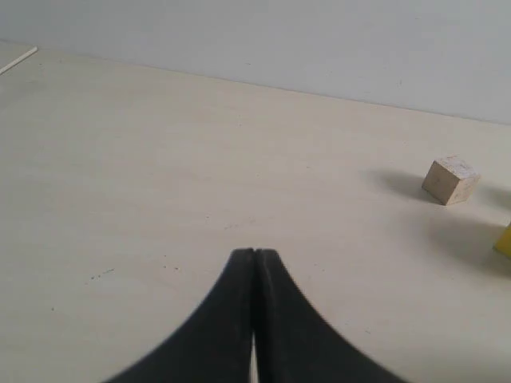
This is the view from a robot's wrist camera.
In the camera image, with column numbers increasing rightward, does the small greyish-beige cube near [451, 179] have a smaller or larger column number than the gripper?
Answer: larger
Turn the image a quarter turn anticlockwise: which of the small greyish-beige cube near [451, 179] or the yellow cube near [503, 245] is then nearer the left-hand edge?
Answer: the small greyish-beige cube
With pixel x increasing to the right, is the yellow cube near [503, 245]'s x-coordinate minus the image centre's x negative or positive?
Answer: positive
